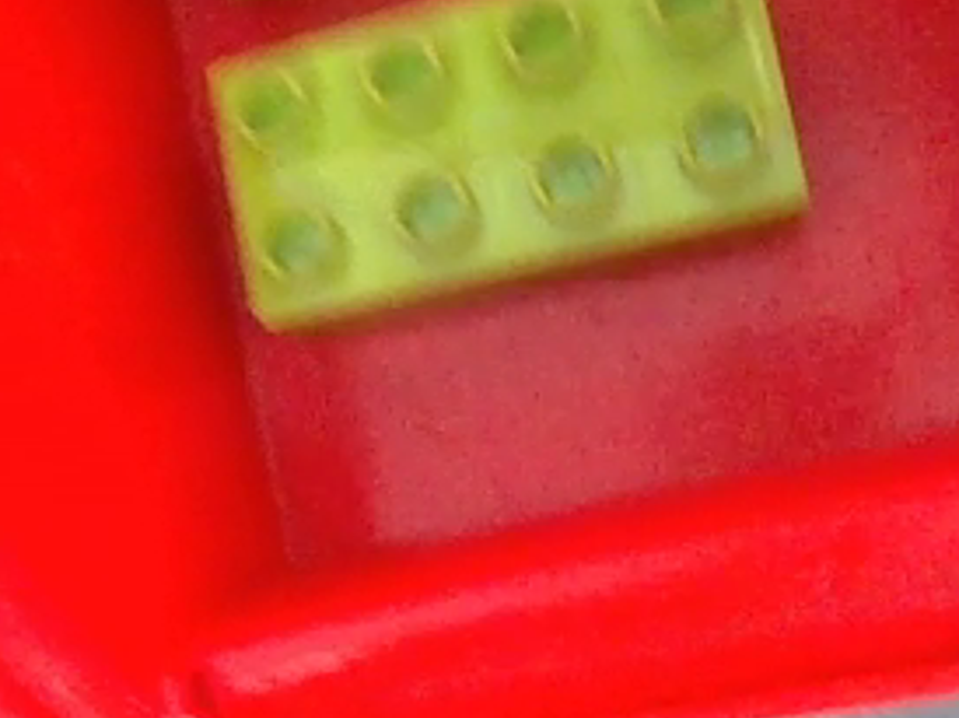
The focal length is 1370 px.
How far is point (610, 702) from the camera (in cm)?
13.4
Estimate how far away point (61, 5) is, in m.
0.154
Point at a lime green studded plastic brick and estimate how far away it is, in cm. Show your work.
Pixel: (575, 113)
Opposite edges: (232, 195), (780, 63)
Apparent size = sqrt((780 - 232)^2 + (195 - 63)^2) = 564 px
Physical size ≈ 6.3 cm
Depth = focal length * physical size / apparent size = 1370 * 6.3 / 564 = 15.3 cm
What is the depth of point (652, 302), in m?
0.167
